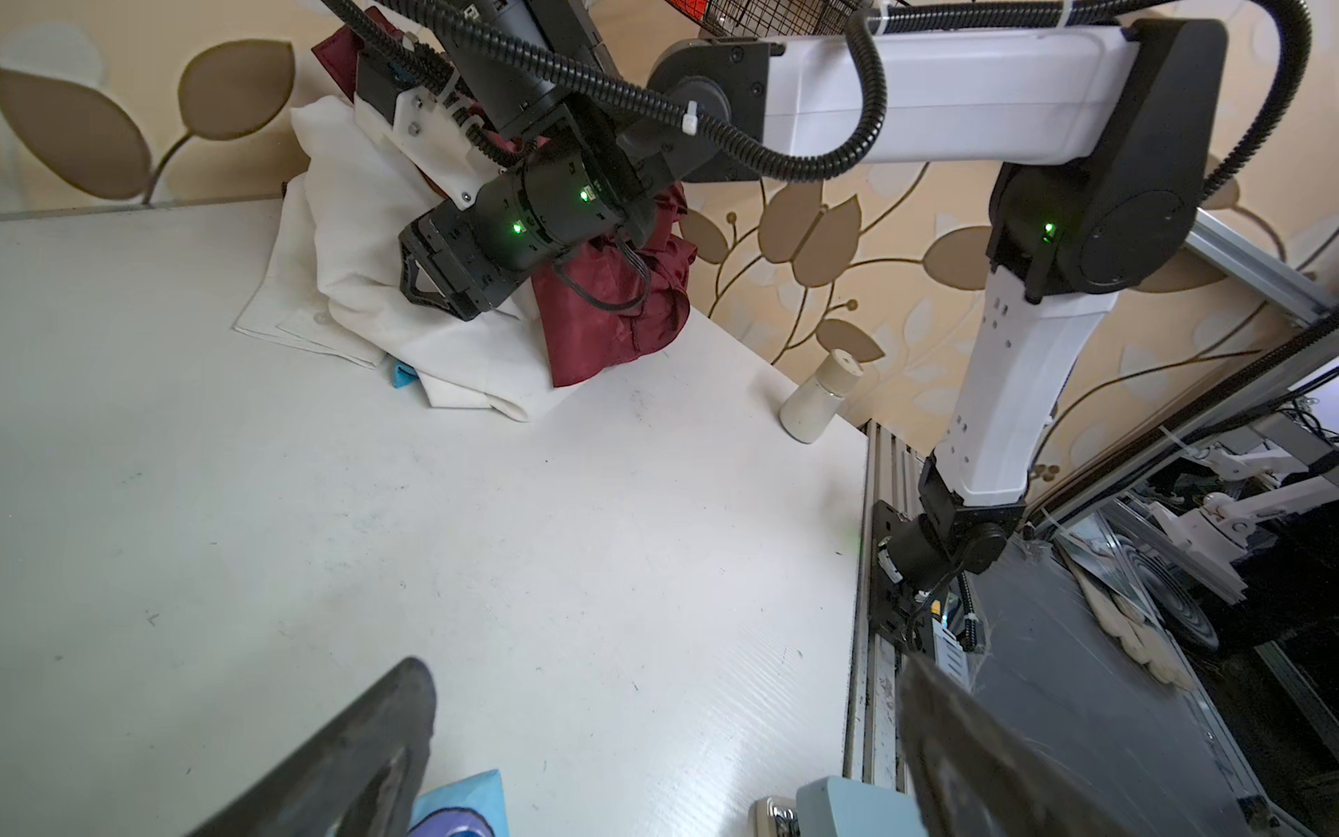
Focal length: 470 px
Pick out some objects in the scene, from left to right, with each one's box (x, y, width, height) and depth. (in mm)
- white cloth: [234, 174, 151, 194]; 385 mm
- white cloth: [292, 96, 283, 325]; 375 mm
- dark red cloth: [311, 6, 91, 95]; 403 mm
- dark red cloth: [531, 185, 166, 202]; 441 mm
- white salt shaker: [778, 349, 85, 95]; 610 mm

